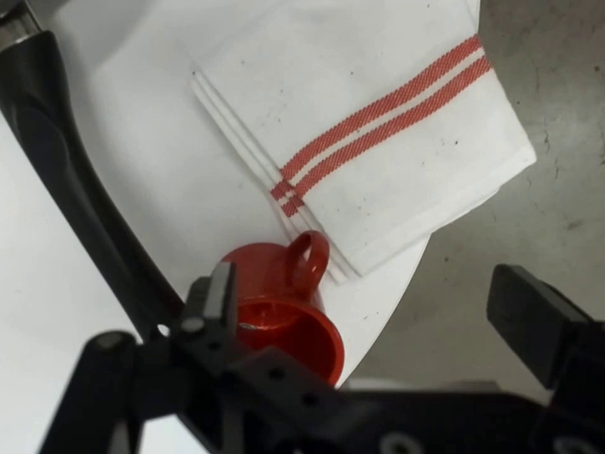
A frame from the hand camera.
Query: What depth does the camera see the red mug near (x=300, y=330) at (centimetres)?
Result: roughly 29.8 cm
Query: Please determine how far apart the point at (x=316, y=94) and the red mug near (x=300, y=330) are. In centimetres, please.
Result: roughly 14.8 cm
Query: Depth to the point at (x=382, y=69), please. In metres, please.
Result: roughly 0.273 m
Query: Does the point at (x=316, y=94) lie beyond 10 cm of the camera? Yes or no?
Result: yes
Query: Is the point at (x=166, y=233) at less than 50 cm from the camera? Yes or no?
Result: yes
